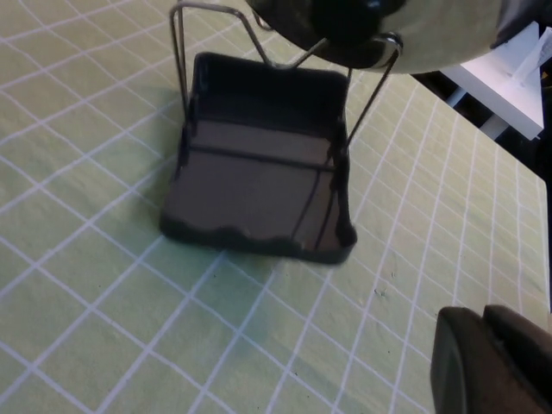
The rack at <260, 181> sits 45.0 centimeters from the camera.
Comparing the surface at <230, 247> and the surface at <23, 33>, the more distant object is the surface at <23, 33>.
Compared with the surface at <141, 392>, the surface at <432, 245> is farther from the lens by 25.1 centimeters.
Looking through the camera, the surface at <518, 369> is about 8.5 centimeters away.
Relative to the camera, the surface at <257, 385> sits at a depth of 33.0 centimeters.
